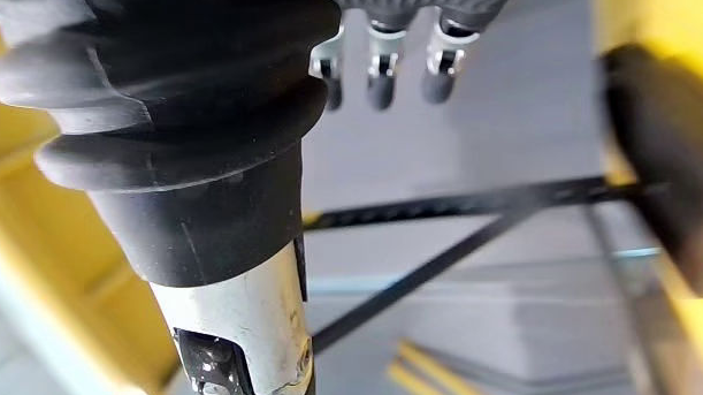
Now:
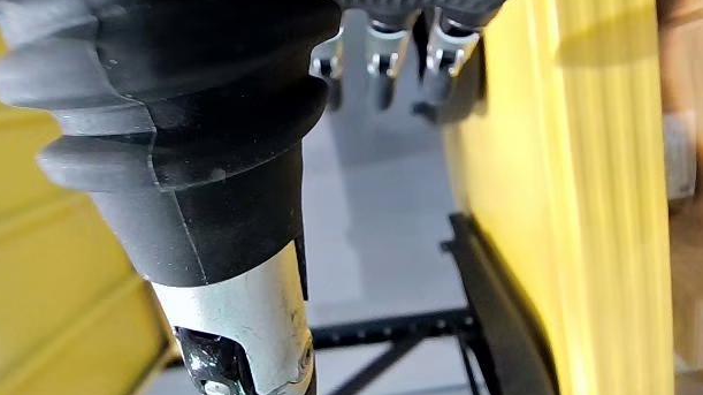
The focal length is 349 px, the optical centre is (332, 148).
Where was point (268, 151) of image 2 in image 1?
on the gripper
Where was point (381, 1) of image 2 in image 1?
on the gripper
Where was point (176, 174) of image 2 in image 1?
on the gripper
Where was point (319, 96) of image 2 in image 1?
on the gripper
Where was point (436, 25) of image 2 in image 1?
on the gripper
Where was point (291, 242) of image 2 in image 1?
on the gripper
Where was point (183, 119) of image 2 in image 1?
on the gripper
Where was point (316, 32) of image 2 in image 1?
on the gripper
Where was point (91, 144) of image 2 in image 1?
on the gripper
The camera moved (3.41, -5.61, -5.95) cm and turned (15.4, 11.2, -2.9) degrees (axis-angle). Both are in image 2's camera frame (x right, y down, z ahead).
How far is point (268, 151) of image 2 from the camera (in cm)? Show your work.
In image 1: it moves with the camera, so can't triangulate
Depth ~ 6.8 cm
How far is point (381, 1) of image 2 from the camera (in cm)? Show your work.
In image 1: it moves with the camera, so can't triangulate
Depth ~ 11.2 cm
